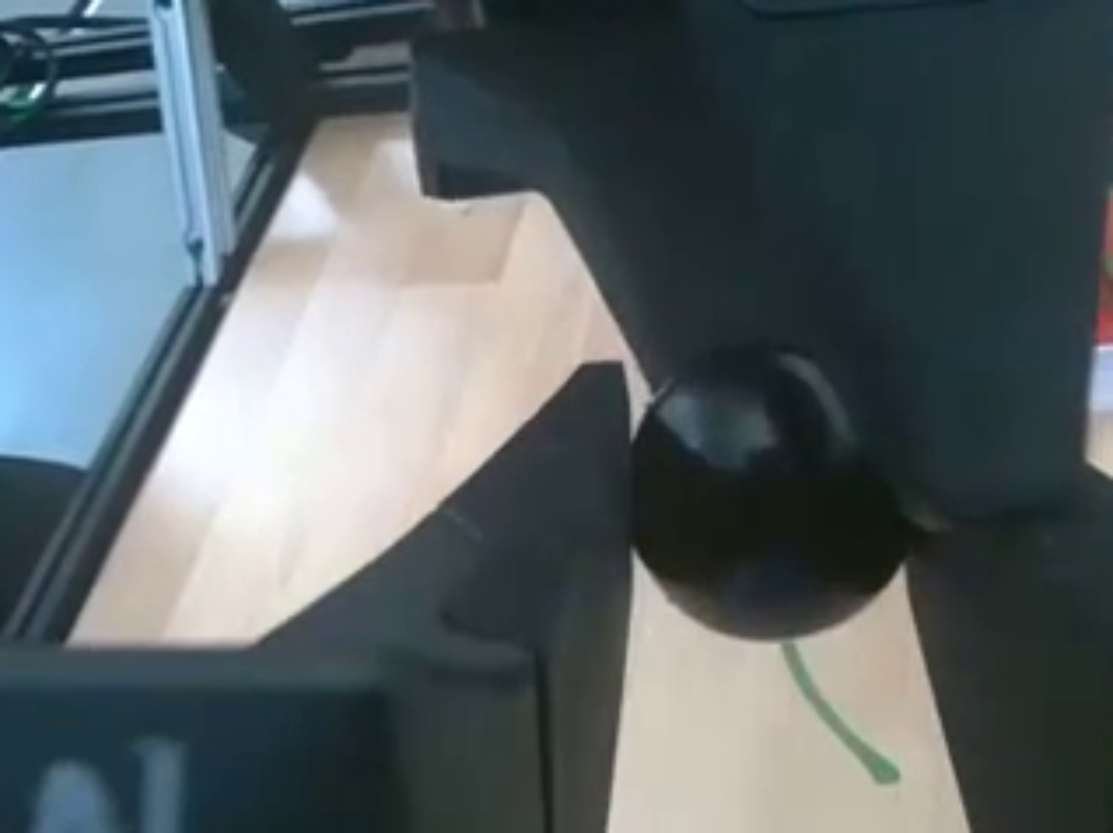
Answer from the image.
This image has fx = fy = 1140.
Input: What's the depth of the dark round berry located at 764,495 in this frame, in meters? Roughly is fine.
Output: 0.09
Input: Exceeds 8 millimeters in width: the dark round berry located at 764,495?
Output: yes
